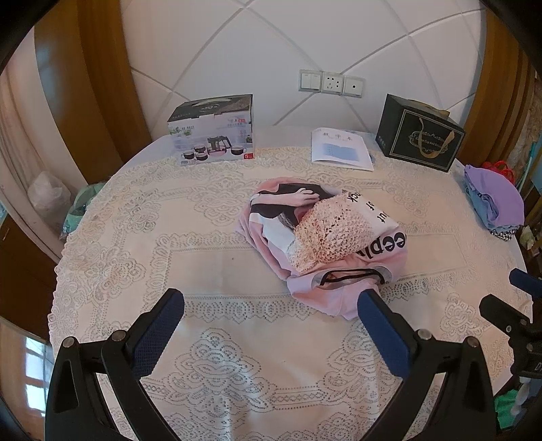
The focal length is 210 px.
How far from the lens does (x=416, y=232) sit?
0.37 meters

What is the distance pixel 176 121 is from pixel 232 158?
6.79 inches

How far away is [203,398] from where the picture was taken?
0.21m

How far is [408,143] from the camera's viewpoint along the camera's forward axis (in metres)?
0.47

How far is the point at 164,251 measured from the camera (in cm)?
35.3

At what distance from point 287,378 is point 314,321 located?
9.3 centimetres

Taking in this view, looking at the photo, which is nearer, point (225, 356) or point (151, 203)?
point (225, 356)

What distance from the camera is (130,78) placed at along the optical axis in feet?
1.56

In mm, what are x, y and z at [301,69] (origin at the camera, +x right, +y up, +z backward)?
(98, 524, -536)

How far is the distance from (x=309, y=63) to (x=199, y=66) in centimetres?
36.0

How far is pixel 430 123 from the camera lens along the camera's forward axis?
0.41 metres

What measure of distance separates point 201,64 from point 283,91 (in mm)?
292

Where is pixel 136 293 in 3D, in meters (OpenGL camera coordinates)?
(-0.238, -0.114, -0.300)

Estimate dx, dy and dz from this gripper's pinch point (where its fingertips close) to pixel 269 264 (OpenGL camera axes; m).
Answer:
(-0.004, -0.019, -0.185)

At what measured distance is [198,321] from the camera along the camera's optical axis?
0.28 meters

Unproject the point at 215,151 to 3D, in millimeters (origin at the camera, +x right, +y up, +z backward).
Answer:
(-141, 193, -487)

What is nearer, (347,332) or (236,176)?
(347,332)

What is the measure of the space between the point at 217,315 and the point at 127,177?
0.48 meters

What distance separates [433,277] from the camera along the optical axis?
30.2 cm

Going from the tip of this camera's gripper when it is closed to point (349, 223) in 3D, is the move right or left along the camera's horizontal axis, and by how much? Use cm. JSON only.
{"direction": "right", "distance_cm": 9.5}

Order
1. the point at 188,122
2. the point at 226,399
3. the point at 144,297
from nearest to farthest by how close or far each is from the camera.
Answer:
1. the point at 226,399
2. the point at 144,297
3. the point at 188,122

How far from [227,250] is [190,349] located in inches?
7.05

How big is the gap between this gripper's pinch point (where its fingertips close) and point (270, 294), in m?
0.19

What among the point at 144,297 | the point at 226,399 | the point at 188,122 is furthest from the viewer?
the point at 188,122

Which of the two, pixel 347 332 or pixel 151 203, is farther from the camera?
pixel 151 203

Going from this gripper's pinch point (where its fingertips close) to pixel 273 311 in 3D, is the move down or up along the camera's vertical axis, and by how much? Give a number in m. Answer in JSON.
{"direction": "down", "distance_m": 0.087}

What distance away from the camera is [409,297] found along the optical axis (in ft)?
0.94
